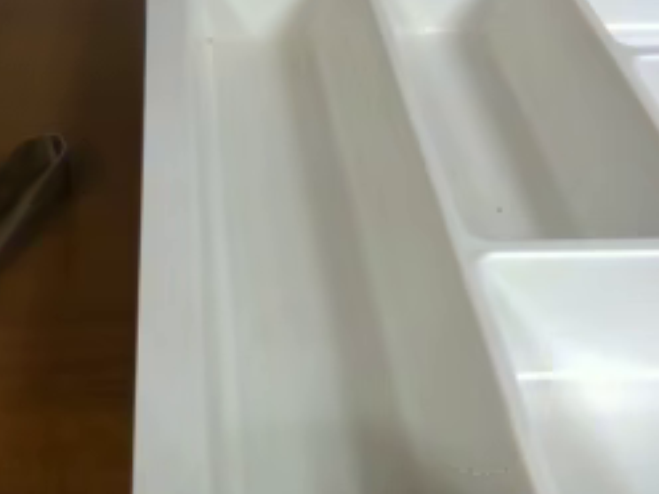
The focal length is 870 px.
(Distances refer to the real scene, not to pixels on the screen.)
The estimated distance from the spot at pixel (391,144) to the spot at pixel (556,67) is 9.6 cm.
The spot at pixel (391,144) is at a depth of 31.7 cm.
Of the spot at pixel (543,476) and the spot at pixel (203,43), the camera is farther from the spot at pixel (203,43).
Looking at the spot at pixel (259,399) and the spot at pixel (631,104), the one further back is the spot at pixel (631,104).
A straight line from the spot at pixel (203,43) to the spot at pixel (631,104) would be 17.7 cm long.
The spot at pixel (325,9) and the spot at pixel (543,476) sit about 26.1 cm from each other.
